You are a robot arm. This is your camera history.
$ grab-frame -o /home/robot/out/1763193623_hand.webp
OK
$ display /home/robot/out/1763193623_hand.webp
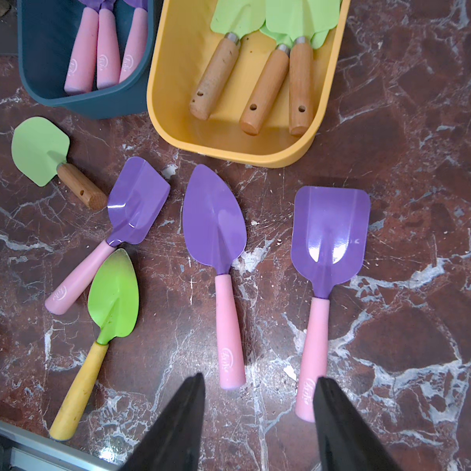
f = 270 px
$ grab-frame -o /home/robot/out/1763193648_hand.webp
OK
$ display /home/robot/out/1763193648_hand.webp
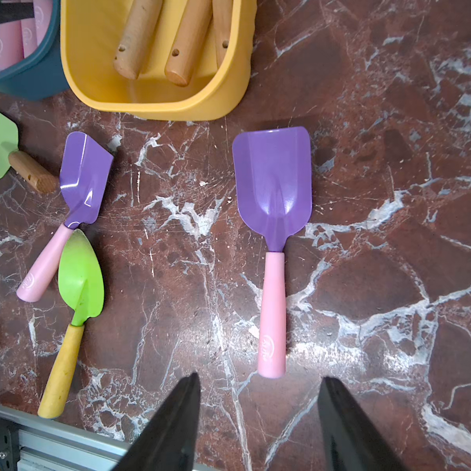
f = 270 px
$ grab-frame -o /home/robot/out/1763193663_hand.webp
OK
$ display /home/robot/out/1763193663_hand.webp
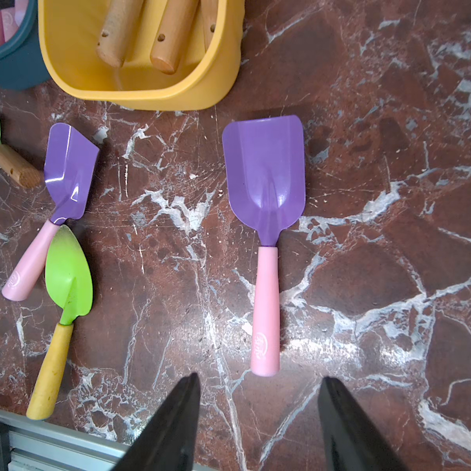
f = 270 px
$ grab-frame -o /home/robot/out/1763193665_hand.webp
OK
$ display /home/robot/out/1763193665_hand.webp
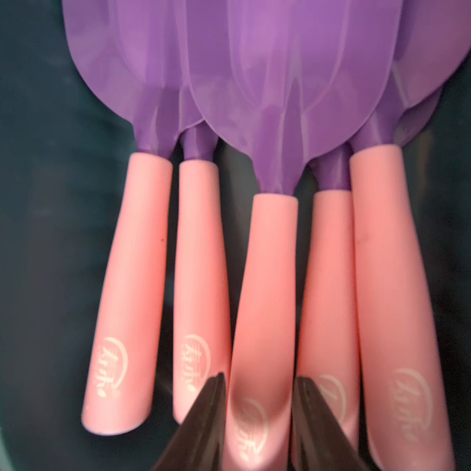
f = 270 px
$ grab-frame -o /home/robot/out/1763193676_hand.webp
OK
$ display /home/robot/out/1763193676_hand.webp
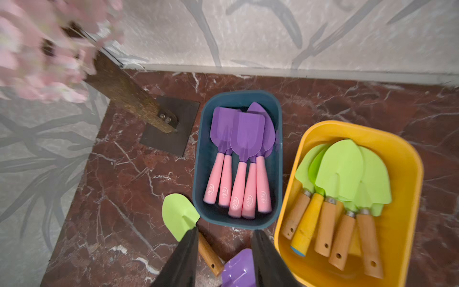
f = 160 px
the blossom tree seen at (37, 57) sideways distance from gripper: 17.1 centimeters left.
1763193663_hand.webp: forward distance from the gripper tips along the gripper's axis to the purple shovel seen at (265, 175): 16.5 centimeters.
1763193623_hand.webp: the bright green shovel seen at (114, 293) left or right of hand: Left.
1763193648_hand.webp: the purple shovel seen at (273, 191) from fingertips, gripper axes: 1.2 centimeters right, 1.5 centimeters up and 17.0 centimeters forward.
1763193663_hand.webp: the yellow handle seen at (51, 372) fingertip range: 33.2 centimeters.
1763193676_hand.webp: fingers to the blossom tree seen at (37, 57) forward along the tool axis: 10.0 centimeters.
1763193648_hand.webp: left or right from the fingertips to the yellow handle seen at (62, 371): Left.
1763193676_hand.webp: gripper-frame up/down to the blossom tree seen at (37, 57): 8.8 centimeters up.
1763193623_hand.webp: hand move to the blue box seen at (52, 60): 24.4 centimeters left, 12.2 centimeters up and 29.9 centimeters forward.
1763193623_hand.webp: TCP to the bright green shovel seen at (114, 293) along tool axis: 19.6 centimeters.
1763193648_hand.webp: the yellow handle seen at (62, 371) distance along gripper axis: 15.0 centimeters.
